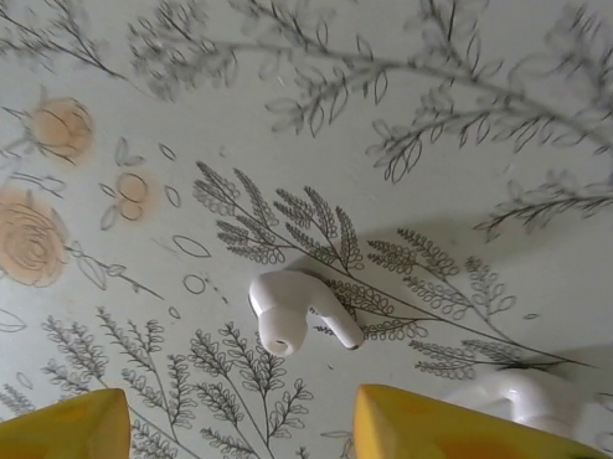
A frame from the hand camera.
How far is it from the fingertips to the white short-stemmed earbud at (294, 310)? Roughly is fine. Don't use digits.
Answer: three centimetres
